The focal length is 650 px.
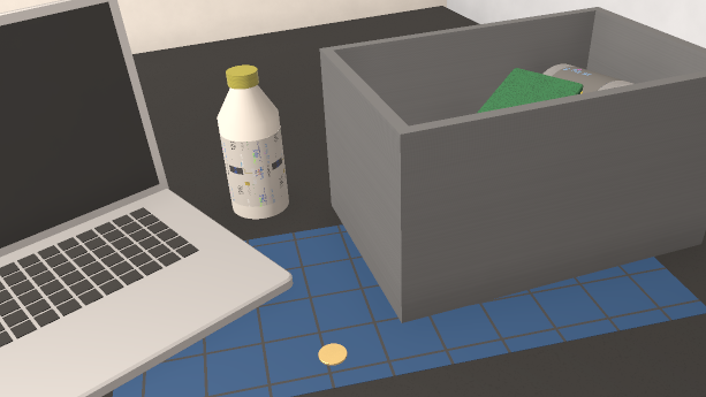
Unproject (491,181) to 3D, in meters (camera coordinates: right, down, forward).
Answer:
(0.103, -0.013, 0.486)

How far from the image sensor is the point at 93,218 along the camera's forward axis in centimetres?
66.9

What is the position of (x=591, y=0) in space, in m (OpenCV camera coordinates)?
(0.344, -0.285, 0.947)

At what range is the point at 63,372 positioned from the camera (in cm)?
48.2

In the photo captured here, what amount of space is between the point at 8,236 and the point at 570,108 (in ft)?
1.69

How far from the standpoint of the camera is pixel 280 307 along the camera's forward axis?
552mm

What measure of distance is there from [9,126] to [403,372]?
0.41 m

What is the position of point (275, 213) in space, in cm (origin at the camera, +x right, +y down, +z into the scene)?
(-8.1, 1.6, 68.1)

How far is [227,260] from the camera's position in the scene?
23.41 inches

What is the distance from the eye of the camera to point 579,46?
0.68 m

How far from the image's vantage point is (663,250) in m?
0.59

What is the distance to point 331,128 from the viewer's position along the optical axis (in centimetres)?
62.5

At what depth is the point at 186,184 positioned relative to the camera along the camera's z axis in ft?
2.45

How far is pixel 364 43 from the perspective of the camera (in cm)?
61.3
